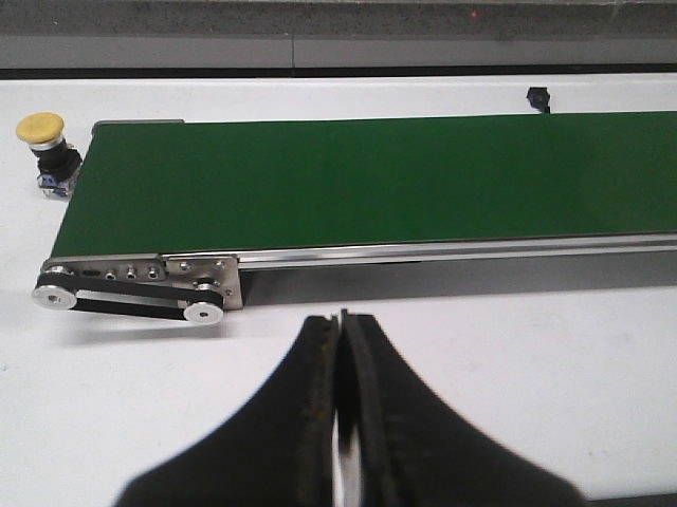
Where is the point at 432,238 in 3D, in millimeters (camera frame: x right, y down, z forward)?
(69, 6, 387)

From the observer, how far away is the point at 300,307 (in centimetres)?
42.6

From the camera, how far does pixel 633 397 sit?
384mm

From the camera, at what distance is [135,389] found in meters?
0.374

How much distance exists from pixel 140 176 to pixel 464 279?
28.4cm

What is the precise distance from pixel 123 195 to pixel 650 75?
0.646 meters

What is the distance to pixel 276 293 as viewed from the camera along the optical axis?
1.424 feet

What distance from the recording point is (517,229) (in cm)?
39.5

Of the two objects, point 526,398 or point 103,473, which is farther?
point 526,398

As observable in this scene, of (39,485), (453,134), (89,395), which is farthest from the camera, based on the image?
(453,134)

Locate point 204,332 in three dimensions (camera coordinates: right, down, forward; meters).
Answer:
(-0.105, 0.080, 0.407)

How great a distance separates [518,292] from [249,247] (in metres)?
0.232

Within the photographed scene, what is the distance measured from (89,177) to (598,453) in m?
0.426

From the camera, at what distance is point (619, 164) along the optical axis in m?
0.448

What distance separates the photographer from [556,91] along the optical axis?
63.7 centimetres

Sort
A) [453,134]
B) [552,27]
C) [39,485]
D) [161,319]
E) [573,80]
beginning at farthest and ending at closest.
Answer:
[573,80] → [552,27] → [453,134] → [161,319] → [39,485]

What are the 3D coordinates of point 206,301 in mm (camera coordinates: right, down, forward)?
(-95, 51, 373)

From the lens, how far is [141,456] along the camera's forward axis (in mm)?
343

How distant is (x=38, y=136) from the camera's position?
442mm

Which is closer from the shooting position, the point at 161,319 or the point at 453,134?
the point at 161,319

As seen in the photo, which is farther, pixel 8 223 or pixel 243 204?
pixel 8 223

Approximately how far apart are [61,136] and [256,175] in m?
0.183

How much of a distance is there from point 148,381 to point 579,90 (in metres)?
0.578
